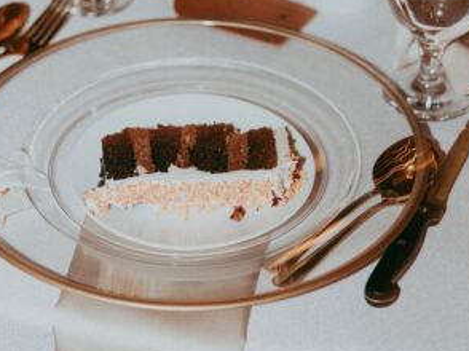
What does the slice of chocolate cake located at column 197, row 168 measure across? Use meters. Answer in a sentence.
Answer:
The width of the slice of chocolate cake located at column 197, row 168 is 0.054 meters.
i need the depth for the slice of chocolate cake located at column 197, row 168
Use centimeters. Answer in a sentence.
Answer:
The estimated depth of the slice of chocolate cake located at column 197, row 168 from the camera is 117.3 centimeters.
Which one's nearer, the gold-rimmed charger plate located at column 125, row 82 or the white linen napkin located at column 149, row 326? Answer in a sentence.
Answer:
Measured from the camera, the closer of the gold-rimmed charger plate located at column 125, row 82 and the white linen napkin located at column 149, row 326 is the white linen napkin.
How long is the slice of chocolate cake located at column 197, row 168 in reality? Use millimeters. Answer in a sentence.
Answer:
The overall length of the slice of chocolate cake located at column 197, row 168 works out to 131 millimeters.
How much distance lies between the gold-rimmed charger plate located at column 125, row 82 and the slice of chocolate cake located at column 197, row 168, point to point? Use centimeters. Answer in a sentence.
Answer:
From the gold-rimmed charger plate located at column 125, row 82 to the slice of chocolate cake located at column 197, row 168 it is 12.3 centimeters.
